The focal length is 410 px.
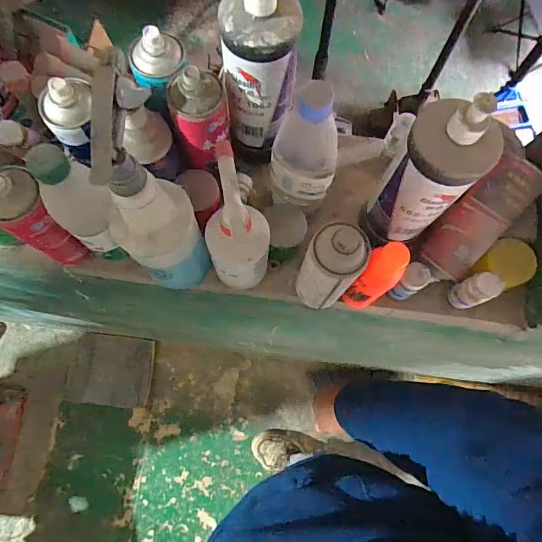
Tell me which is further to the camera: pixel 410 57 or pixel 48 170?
pixel 410 57

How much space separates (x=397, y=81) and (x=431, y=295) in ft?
6.215

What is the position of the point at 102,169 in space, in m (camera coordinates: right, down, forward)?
(-0.121, -0.073, 0.295)

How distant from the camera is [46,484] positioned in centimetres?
148.6

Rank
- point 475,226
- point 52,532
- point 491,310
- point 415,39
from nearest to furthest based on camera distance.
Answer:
point 475,226 → point 491,310 → point 52,532 → point 415,39

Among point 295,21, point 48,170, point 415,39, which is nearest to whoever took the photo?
point 48,170

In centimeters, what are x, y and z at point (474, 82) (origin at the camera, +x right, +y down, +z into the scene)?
(110.5, -102.5, 222.7)

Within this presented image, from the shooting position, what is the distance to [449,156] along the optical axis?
1.224 feet

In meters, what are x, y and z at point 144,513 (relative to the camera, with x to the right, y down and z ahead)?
(-0.440, 0.840, 1.424)

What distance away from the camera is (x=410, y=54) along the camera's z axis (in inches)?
83.16

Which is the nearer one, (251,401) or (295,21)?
(295,21)

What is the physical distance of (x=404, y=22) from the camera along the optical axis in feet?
6.936

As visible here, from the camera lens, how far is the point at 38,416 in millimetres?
1557

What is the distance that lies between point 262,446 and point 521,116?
1782 mm

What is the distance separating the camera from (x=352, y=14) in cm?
216.5

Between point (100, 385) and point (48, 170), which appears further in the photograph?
point (100, 385)

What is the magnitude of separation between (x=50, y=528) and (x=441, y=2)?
9.367ft

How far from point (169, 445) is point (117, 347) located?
0.411 meters

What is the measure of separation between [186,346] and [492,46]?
2.178 meters

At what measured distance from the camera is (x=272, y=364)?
5.068ft

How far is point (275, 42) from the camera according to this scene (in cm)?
39.7

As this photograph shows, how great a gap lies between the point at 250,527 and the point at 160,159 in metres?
0.412

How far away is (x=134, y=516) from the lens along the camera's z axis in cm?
142.1
